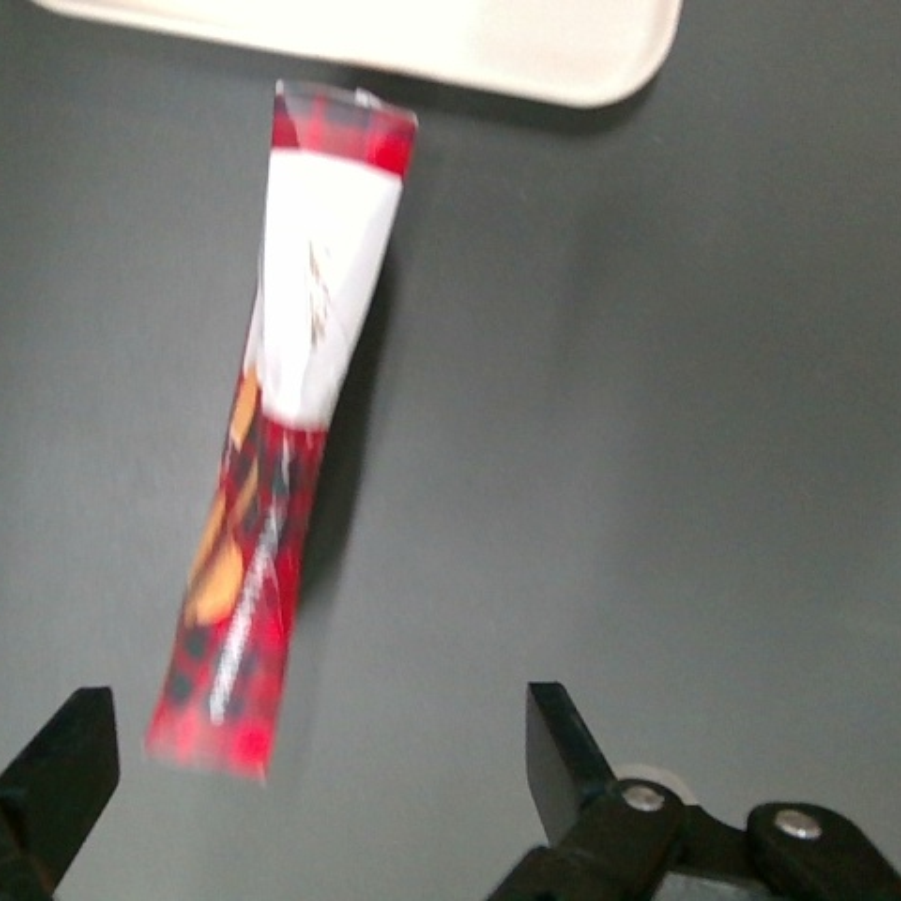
Left/right offset of the tray at x=515, y=49 with respect to the end effector?
A: 7.1 cm to the left B: 7.1 cm to the right
Answer:
B
I need to center on the red cookie box at x=286, y=443. Shift left or right?
A: left B: right
Answer:
A
How far does the hand have to reach forward to get level with the red cookie box at x=286, y=443?
A: 4.9 cm B: 2.4 cm
Answer:
A
After going 40 cm forward, am I still short of the tray at x=515, y=49?
A: Yes B: No
Answer:
B
As viewed from the wrist camera, by how much is the tray at x=515, y=49 above or below the gripper's line?
A: 19.2 cm up B: 19.2 cm down
Answer:
A
